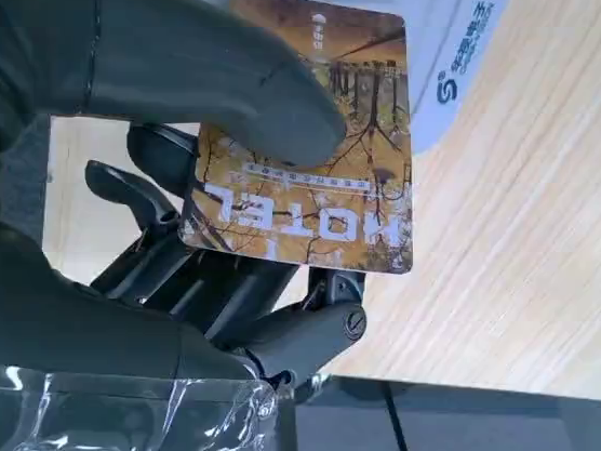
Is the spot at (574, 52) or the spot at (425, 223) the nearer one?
The spot at (574, 52) is the nearer one.
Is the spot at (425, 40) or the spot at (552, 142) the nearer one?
The spot at (425, 40) is the nearer one.
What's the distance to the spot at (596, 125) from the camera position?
Roughly 21.0 cm.
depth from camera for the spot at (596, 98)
Roughly 20.1 cm.
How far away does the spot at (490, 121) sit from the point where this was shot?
It's 20.1 cm away.
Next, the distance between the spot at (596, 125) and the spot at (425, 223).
Estimated: 9.1 cm.
